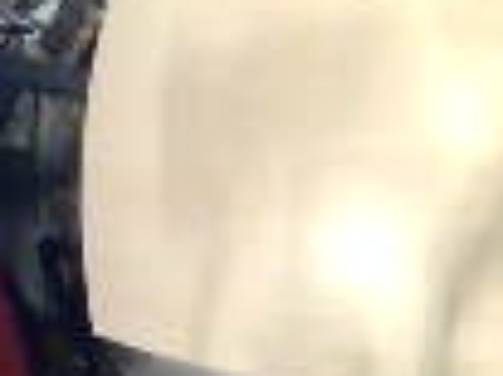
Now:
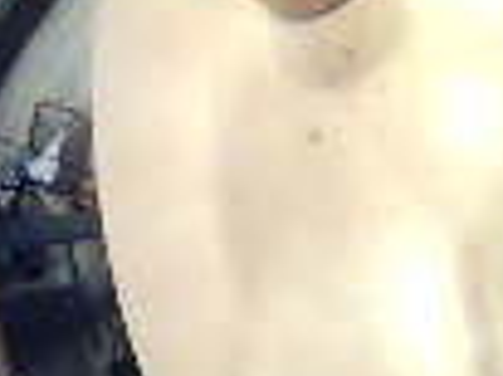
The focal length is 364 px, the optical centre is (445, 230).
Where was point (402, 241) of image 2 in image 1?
[429, 106]
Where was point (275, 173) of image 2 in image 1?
[314, 11]
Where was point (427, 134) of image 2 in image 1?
[485, 13]
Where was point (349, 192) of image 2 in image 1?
[387, 45]
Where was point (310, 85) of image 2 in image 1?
out of view
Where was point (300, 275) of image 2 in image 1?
[304, 118]
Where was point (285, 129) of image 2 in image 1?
out of view
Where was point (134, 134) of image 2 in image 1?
out of view
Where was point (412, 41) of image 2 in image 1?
out of view
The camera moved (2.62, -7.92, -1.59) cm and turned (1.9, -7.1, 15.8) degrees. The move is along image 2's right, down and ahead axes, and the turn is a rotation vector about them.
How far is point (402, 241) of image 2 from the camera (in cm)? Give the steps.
In image 1: (429, 106)
Lens distortion: small
Corrected for the turn = (429, 106) rotated by (-1.9, 7.1, -15.8) degrees = (442, 122)
Parallax in y = 122 − 241 = -119 px
Pixels from centre = 122 − 230 = -108 px
Depth = (focal length × move down − pixels from centre × move ahead) ÷ parallax = (364 × (-7.92) − (-108) × (-1.59)) ÷ (-119) = (-2882.88 − 171.72) ÷ (-119) = -3054.6 ÷ (-119) = 25.7 cm
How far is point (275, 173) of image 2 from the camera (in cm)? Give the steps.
In image 1: (314, 11)
Lens distortion: too large to triangulate
Depth ≈ 26.3 cm
